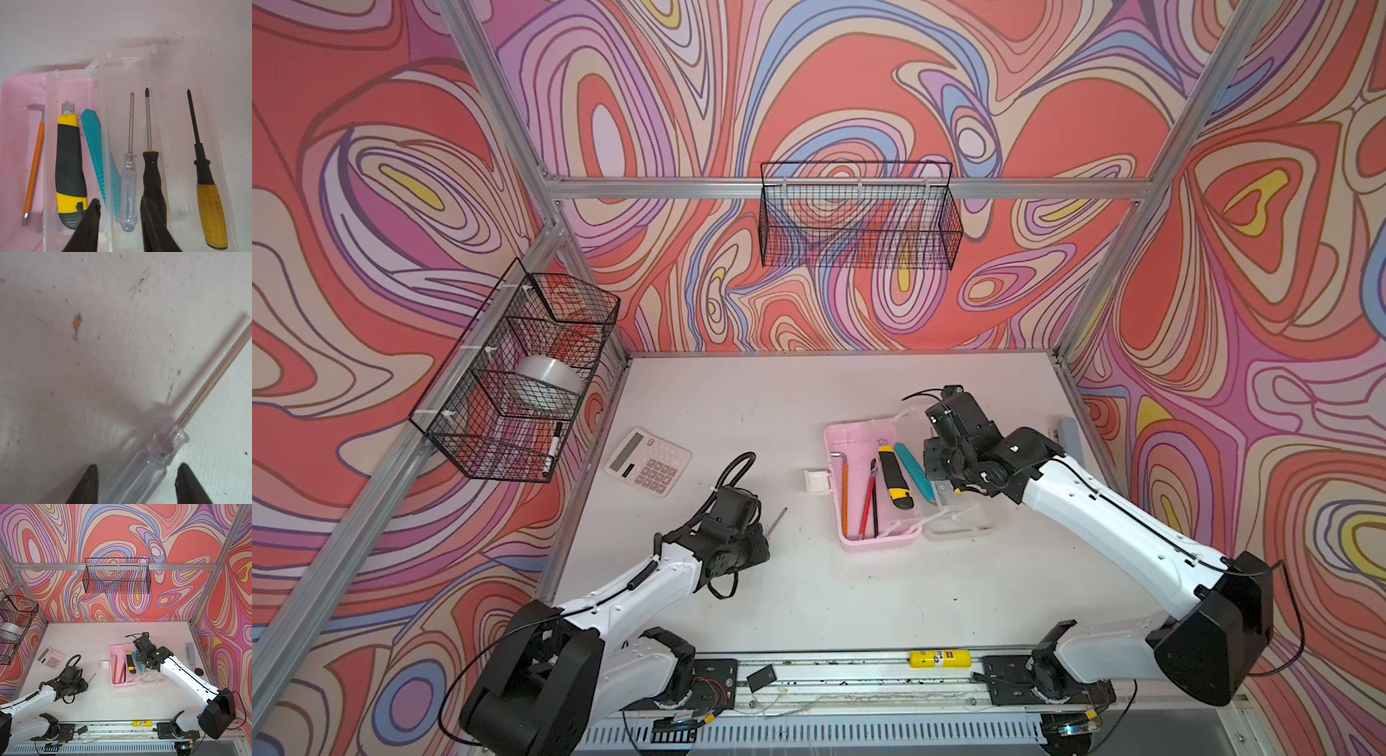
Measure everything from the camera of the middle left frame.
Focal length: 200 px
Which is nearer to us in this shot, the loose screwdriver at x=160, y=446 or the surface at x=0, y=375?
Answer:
The surface at x=0, y=375
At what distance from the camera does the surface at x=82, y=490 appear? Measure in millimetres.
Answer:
~80mm
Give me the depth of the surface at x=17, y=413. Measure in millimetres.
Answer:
~89mm
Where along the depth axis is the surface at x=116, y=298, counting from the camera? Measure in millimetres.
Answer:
~91mm
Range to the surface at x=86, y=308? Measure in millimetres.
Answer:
~88mm
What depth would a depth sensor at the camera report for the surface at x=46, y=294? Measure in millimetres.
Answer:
~83mm
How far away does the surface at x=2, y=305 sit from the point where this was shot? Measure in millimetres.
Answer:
~80mm
